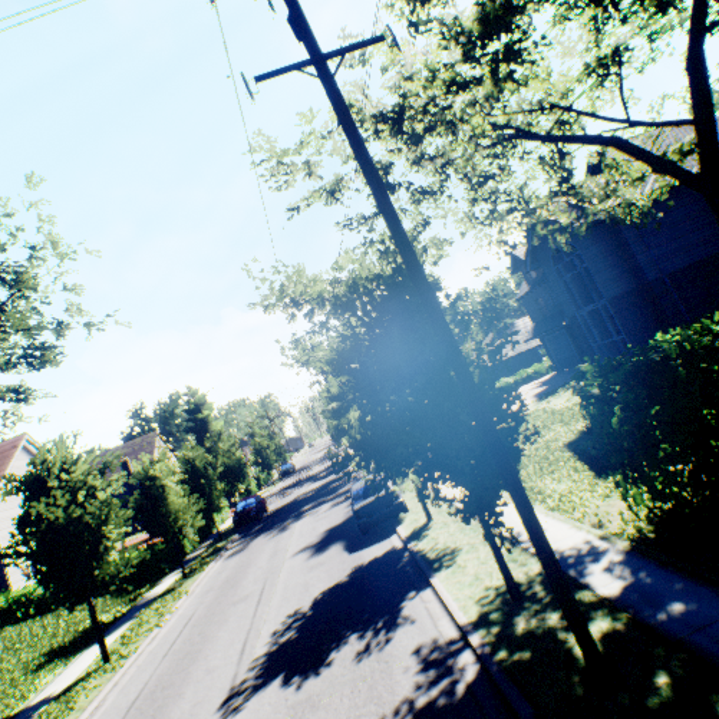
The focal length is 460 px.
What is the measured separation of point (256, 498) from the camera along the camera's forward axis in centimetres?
3363

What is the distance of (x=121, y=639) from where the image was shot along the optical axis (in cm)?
1641

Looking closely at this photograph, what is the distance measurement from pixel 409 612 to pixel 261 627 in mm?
4737

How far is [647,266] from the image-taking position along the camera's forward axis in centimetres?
1918

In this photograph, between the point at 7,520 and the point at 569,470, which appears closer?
the point at 569,470

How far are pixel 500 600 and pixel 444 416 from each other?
11.5 feet

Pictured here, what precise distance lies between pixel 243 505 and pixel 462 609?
26999 millimetres

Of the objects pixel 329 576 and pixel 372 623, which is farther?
pixel 329 576

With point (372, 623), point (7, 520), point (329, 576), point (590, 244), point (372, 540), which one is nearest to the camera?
point (372, 623)

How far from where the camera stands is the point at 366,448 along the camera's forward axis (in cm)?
851

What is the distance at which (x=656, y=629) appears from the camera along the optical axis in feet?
20.6

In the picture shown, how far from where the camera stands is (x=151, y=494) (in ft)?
72.1

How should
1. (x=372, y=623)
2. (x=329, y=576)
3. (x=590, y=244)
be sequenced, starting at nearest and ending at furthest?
(x=372, y=623)
(x=329, y=576)
(x=590, y=244)

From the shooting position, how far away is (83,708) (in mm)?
11610

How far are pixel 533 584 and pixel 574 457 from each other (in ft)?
26.0

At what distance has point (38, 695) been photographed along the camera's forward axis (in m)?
14.1

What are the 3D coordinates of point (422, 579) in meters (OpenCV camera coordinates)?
(1.49, 5.20, 11.21)

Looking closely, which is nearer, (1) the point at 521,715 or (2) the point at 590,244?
(1) the point at 521,715

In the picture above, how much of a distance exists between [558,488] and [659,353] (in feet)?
21.4

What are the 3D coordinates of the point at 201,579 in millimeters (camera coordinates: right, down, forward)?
(-7243, 10013, 21241)

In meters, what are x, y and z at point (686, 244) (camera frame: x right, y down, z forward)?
(13.65, -4.82, 19.42)

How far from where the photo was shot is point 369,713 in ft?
23.4

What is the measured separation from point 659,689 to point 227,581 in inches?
665
